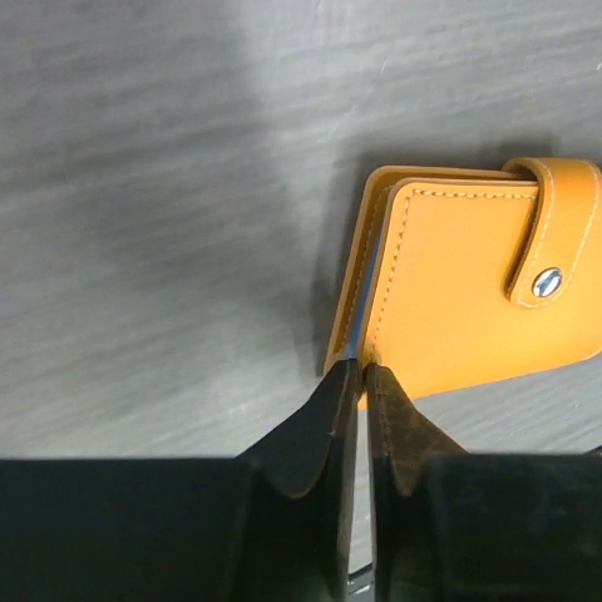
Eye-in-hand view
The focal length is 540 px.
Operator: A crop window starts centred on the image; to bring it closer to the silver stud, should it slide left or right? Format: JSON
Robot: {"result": "right"}
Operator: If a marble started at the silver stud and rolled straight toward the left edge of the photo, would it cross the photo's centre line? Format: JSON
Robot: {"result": "yes"}
